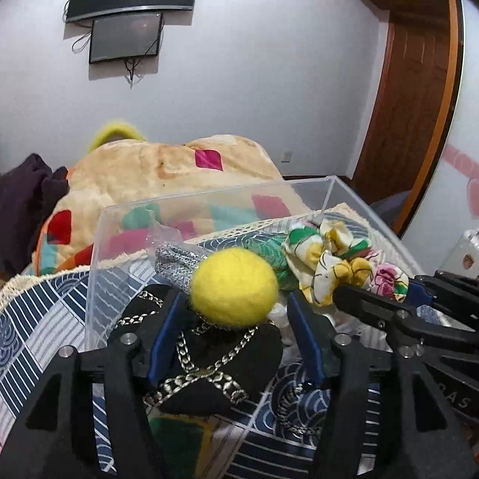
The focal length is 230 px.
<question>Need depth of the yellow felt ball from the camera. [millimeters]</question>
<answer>Looks like 112 millimeters.</answer>
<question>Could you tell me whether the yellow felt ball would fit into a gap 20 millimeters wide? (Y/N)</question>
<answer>N</answer>
